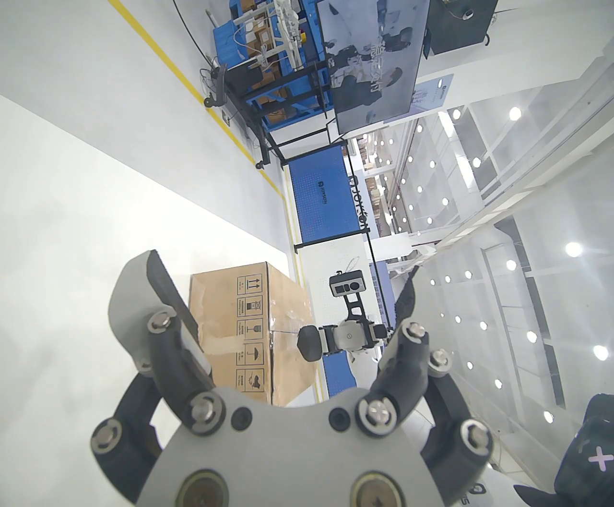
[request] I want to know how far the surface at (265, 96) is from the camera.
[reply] 257.0 centimeters from the camera.
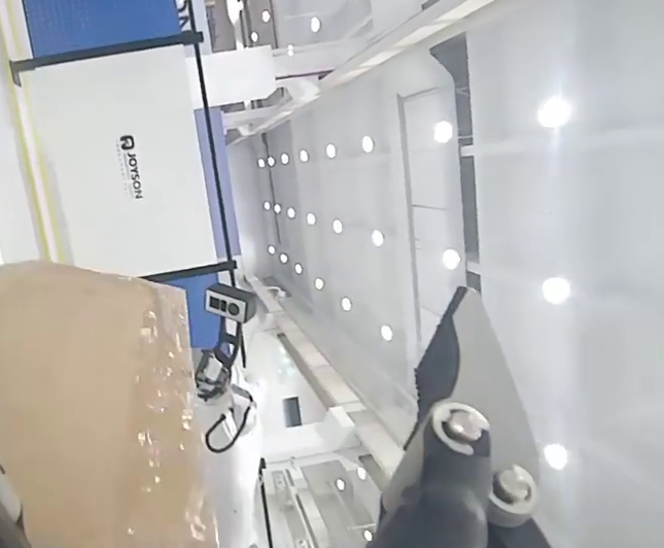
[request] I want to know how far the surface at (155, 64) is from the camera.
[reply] 272.1 centimeters from the camera.
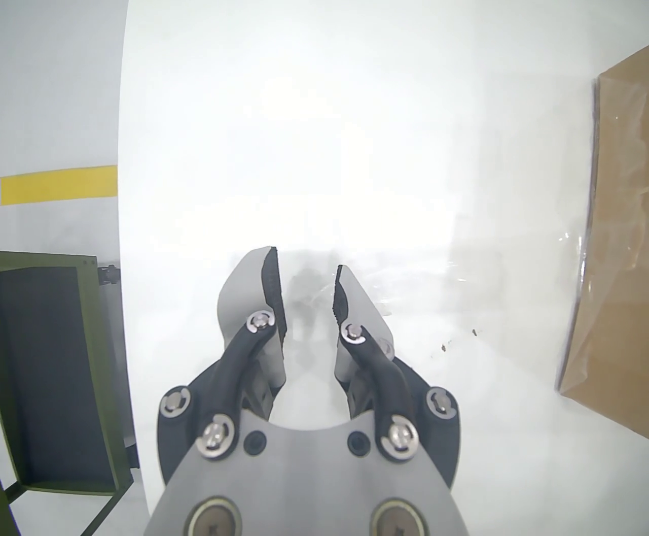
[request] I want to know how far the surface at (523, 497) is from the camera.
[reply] 16.6 centimeters from the camera.
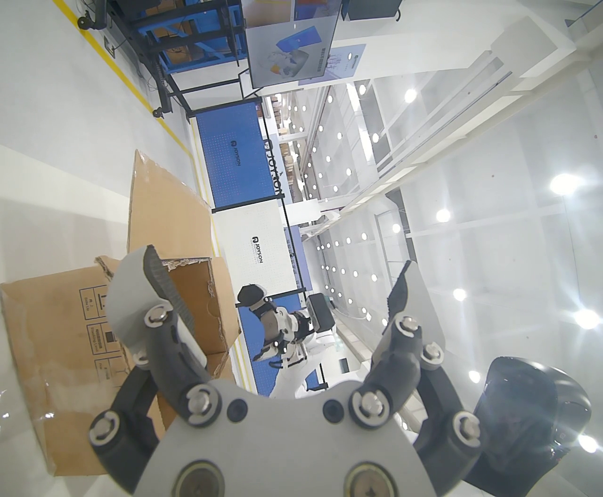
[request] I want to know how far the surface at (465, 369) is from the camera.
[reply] 394.9 centimeters from the camera.
